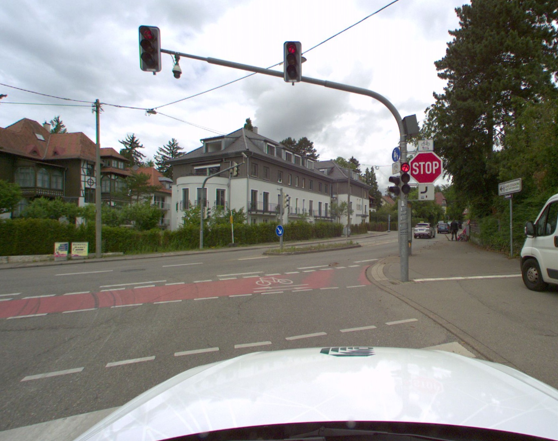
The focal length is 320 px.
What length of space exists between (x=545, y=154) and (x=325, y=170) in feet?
172

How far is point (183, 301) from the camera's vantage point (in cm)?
721

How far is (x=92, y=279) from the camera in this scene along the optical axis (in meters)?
11.4

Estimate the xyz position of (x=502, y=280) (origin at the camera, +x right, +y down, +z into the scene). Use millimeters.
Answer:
(5839, 1562, 7535)

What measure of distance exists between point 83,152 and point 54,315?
48.8 m

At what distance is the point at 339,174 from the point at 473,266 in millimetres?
51205

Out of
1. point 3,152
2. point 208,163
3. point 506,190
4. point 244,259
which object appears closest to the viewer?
point 506,190

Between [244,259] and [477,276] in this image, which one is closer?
[477,276]

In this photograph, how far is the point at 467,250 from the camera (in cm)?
1480

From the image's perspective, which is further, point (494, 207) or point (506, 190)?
point (494, 207)

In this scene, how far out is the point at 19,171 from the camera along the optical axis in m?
46.7

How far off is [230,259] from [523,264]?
12373mm

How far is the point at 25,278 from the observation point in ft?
41.6

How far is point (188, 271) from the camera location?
1236 centimetres

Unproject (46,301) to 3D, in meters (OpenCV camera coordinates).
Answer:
(-4.83, 1.72, 8.06)

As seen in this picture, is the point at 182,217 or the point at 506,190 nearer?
the point at 506,190

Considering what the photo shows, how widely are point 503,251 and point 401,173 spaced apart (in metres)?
9.01

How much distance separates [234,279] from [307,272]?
2420 mm

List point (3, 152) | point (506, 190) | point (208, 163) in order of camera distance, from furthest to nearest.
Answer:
point (3, 152) > point (208, 163) > point (506, 190)

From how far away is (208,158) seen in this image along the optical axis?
40054 mm

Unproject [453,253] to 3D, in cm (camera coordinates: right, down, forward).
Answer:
(822, 154, 1401)

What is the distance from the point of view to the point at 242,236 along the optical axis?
2970cm

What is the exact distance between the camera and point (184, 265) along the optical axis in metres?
14.6
